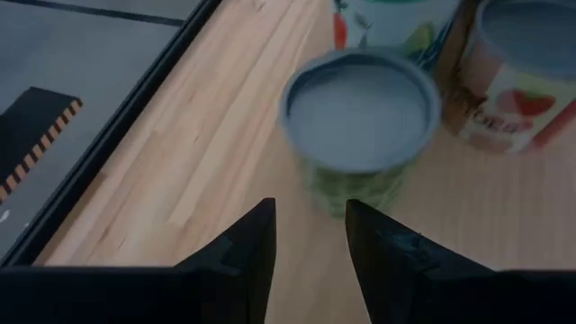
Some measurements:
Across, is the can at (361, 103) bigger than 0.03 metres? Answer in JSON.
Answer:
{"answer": true}
